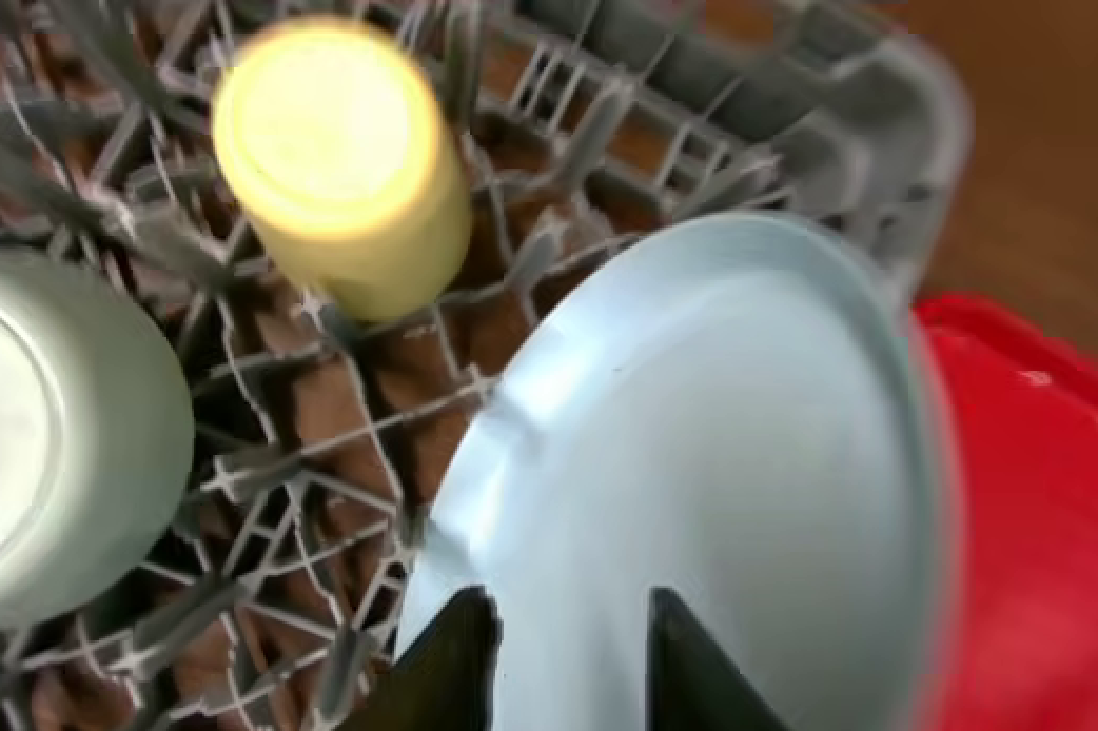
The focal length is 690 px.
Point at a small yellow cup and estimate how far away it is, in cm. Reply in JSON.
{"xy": [338, 156], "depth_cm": 17.1}
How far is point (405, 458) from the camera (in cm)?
27.7
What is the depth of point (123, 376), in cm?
19.3
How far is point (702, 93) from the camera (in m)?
0.29
